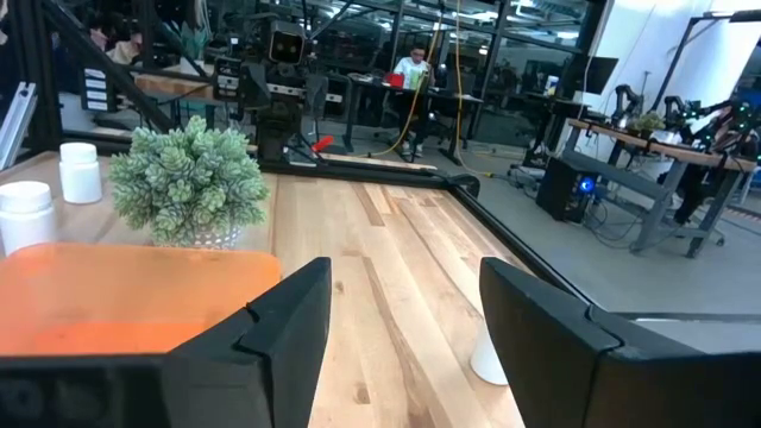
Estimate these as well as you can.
**Question:** is the gripper right of the white cap at (25, 195)
(yes/no)
**Answer:** yes

